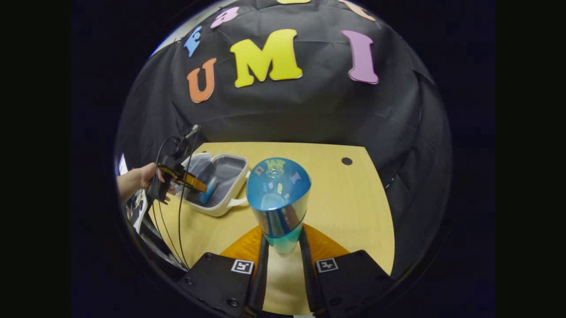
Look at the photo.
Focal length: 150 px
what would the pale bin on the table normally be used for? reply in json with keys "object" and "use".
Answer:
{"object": "pale bin", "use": "holding or carrying things"}
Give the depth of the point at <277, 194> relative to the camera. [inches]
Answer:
2.7 inches
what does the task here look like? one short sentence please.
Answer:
it looks like grippers are being used to handle objects on a table.
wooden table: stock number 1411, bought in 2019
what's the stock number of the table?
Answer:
it's 1411
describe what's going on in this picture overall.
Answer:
a fisheye view looks over a light wooden table with a shiny blue and silver object held at the front by a gripper. a hand on the left holds another dark device with orange parts near a pale bin. behind the table is a black cloth with colourful letters on it.
